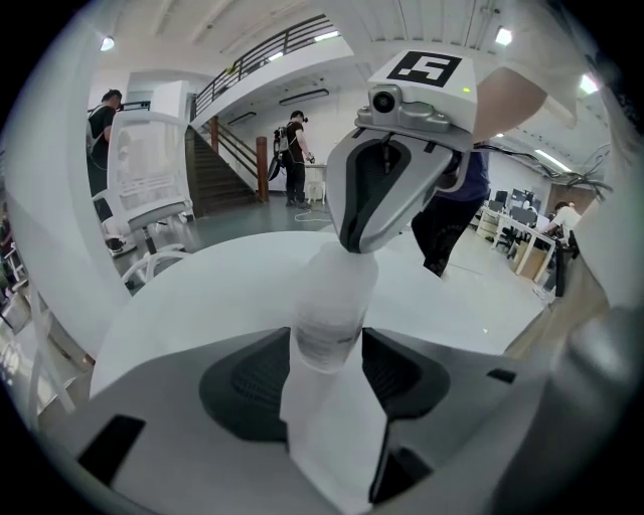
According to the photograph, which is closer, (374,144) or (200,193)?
(374,144)

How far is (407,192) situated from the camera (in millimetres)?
84

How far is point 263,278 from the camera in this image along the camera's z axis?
0.227 meters

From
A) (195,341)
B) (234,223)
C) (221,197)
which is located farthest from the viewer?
(221,197)

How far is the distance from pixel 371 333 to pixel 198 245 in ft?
5.447

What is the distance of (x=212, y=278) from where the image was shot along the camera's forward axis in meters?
0.212

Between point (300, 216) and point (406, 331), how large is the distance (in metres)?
2.093

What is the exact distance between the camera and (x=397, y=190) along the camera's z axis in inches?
3.39

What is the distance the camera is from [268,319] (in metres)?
0.165

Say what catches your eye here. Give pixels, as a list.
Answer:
- container [328, 323]

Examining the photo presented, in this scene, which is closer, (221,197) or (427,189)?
(427,189)

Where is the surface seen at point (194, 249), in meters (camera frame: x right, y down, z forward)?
(-1.162, -0.061, 1.126)

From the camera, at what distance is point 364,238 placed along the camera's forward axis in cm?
8.9

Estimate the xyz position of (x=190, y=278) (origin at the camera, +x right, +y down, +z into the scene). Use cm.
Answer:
(-21.9, 3.5, 20.2)

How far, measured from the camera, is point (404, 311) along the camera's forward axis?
0.176 m

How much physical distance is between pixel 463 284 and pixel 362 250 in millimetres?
1989

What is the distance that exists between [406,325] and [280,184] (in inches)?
173.05

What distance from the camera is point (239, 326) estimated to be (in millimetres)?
151
